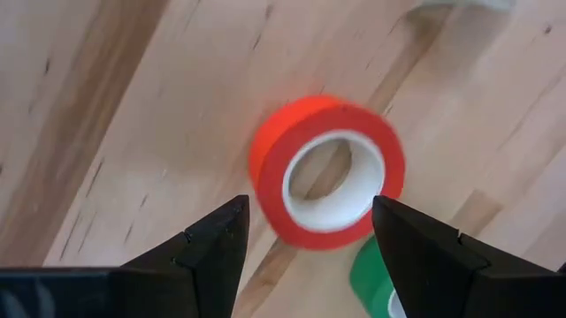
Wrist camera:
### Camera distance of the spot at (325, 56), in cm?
11.7 cm

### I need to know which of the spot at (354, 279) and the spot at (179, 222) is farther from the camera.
the spot at (354, 279)

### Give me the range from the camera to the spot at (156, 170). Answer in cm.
11.7 cm

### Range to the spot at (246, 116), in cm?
11.8 cm

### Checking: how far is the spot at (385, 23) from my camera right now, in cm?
11.9 cm

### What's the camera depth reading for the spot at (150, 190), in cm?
11.9 cm

